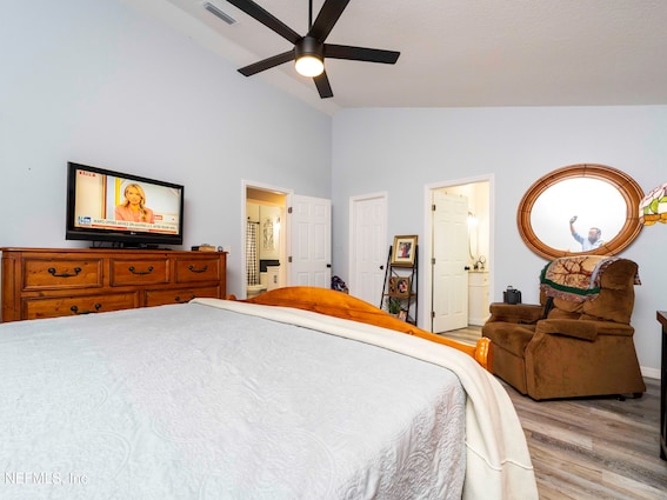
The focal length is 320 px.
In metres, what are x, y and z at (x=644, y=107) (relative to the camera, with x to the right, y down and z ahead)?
(2.96, -1.36, 3.06)

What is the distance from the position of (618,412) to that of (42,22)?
17.5ft

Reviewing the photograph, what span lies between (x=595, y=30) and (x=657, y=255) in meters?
2.14

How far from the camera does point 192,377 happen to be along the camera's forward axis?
2.79 ft

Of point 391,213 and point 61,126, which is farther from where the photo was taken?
point 391,213

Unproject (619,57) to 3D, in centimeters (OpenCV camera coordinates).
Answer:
(216, -146, 242)

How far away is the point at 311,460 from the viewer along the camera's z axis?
540mm

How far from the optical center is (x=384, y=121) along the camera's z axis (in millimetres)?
4838

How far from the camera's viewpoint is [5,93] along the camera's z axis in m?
2.43

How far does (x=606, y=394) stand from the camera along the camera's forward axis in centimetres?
251

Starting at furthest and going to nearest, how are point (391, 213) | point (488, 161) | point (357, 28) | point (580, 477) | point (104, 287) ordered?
point (391, 213)
point (488, 161)
point (357, 28)
point (104, 287)
point (580, 477)

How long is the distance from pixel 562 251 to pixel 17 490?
13.3ft

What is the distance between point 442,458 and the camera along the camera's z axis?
852 millimetres

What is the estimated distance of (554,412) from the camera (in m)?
2.33

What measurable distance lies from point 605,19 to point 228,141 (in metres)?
3.57

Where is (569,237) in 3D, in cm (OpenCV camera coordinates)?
(246, -13, 334)

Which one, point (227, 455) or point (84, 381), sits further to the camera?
point (84, 381)

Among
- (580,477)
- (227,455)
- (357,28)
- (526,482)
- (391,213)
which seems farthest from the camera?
(391,213)

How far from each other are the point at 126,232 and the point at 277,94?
2.85 m

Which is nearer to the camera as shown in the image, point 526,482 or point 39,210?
point 526,482

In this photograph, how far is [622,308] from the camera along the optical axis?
8.41ft

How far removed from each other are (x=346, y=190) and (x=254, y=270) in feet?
10.1

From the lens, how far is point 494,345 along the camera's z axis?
9.65ft
